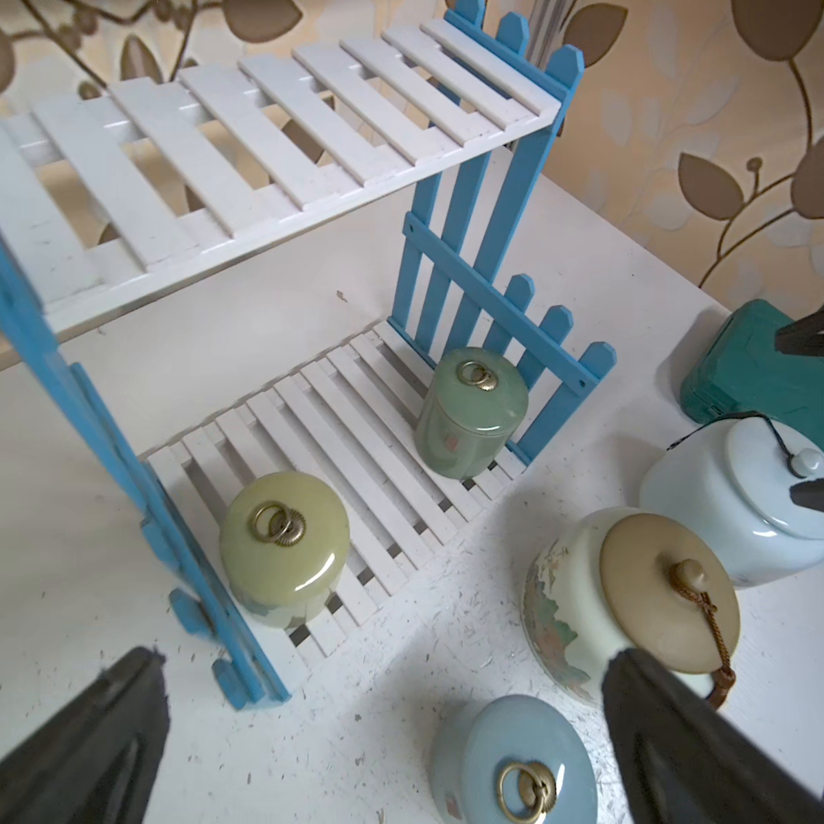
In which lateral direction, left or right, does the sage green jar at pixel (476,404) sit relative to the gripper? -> Going by the photo, right.
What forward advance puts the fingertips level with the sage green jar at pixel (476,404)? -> Approx. 25.4 cm.
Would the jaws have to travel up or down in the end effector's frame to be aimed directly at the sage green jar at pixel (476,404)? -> Move the gripper down.
